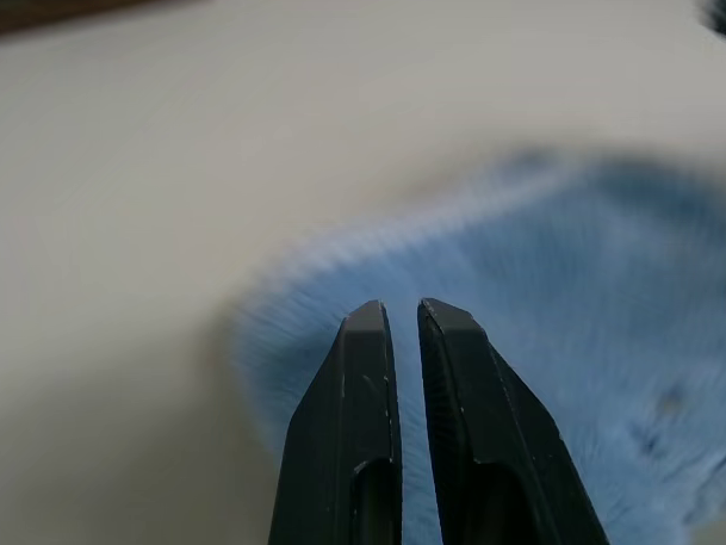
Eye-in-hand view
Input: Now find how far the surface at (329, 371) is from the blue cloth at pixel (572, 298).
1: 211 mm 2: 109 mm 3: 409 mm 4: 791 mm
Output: 2
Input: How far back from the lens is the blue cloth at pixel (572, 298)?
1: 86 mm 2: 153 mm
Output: 2
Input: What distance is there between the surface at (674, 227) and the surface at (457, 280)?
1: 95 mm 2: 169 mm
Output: 1
